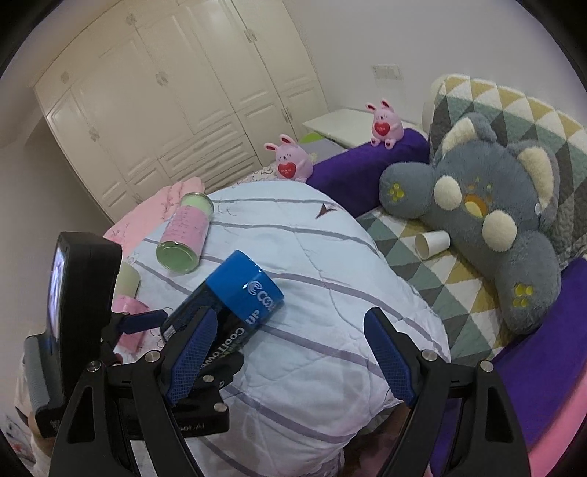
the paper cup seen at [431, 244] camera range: 19.9 inches
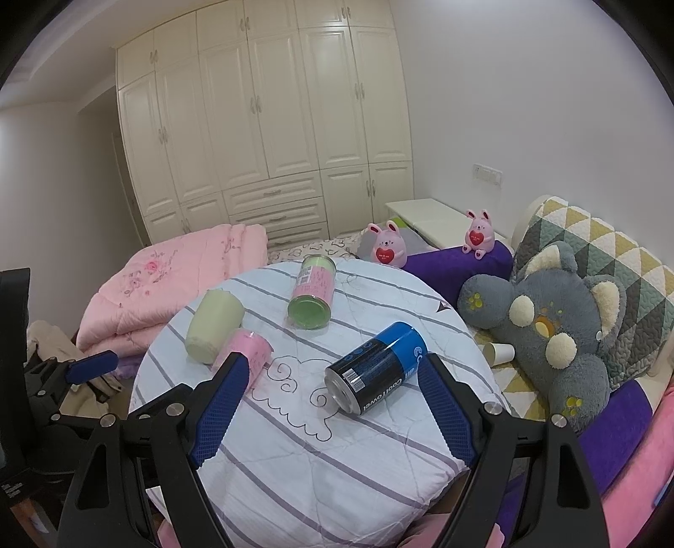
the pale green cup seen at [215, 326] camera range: 14.2 inches
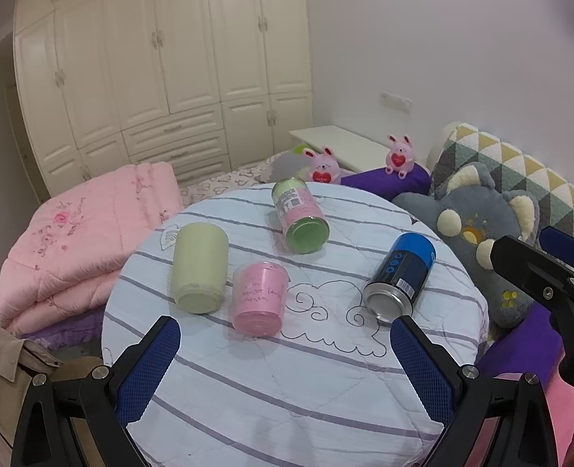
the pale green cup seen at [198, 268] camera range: 11.4 inches
